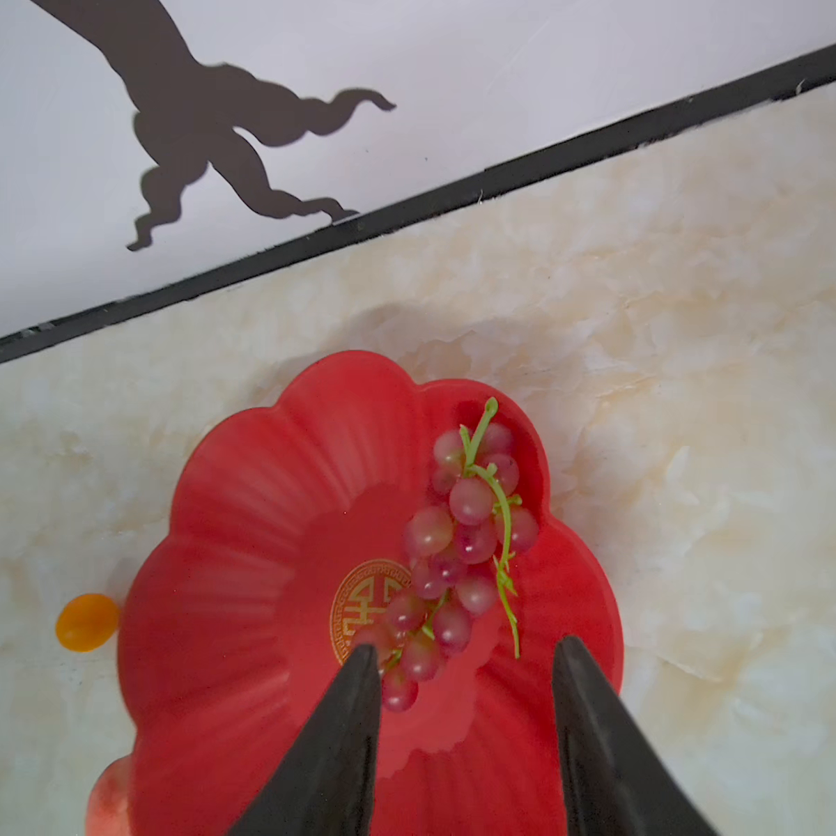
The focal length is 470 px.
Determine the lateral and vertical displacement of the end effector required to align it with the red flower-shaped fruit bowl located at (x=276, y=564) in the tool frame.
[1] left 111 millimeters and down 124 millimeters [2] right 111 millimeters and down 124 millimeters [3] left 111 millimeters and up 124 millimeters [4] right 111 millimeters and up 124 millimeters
[1] left 111 millimeters and down 124 millimeters

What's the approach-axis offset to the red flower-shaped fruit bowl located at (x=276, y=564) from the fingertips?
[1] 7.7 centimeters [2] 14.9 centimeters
[2] 14.9 centimeters

